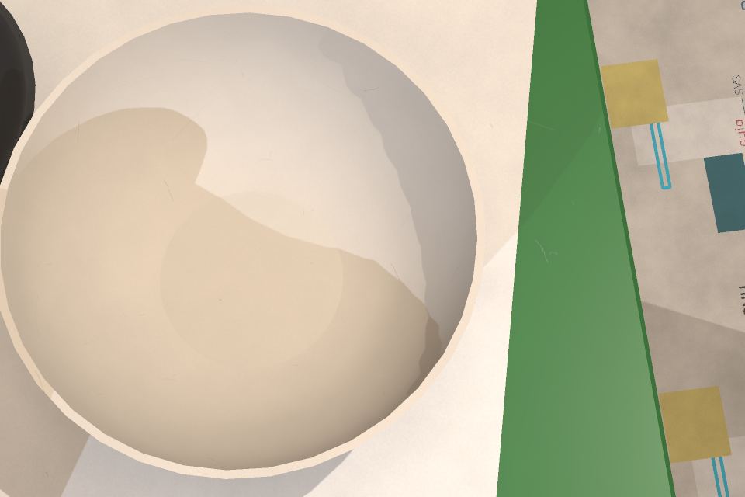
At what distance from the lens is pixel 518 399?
68.7 centimetres

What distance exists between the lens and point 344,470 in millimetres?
681

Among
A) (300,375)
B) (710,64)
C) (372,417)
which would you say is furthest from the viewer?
(710,64)

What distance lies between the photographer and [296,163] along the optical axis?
2.319ft

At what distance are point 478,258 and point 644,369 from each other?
9.5 centimetres

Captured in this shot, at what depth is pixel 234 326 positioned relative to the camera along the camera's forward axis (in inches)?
27.26

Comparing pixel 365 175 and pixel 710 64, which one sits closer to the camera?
pixel 365 175

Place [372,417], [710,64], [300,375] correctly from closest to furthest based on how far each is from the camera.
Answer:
[372,417]
[300,375]
[710,64]

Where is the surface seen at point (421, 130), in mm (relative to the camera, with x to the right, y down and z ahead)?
(18, -43, 669)

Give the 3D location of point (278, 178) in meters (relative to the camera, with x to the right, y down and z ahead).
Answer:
(-0.036, -0.027, 0.708)

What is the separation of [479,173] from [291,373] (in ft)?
0.35

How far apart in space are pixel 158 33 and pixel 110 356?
12.0 cm

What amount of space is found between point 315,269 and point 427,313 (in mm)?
55

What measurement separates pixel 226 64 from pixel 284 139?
0.126ft

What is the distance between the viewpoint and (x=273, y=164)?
70.8 centimetres

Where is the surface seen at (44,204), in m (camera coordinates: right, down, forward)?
(-0.120, -0.016, 0.670)

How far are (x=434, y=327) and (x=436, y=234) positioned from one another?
3.7cm

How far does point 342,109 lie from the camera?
0.69 m

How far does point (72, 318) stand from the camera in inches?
26.46

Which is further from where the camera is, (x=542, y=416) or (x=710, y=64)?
(x=710, y=64)

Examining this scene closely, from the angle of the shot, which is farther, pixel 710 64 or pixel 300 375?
pixel 710 64

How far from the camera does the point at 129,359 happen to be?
680 millimetres

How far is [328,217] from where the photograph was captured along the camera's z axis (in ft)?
2.31
